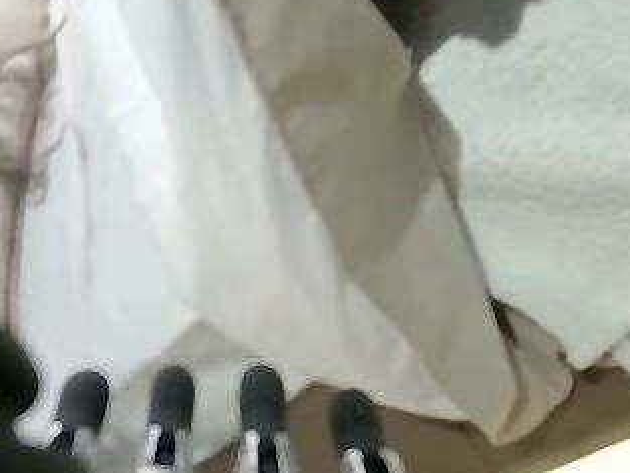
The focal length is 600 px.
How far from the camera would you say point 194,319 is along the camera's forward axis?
22.69 inches

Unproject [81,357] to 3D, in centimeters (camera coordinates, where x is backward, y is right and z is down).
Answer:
(-69.7, -28.4, 14.6)

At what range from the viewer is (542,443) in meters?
0.516

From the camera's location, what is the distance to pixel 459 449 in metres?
0.542

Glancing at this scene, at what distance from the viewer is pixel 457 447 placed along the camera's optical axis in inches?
21.34

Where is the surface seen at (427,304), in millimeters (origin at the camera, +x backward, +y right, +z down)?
(-410, 70, 45)

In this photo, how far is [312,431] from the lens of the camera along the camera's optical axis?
61.6 centimetres

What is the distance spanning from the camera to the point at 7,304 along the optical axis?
0.913 m

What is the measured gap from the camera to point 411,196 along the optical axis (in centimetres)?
40.6

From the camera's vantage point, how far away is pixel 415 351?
410 mm

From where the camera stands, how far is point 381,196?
1.295 ft
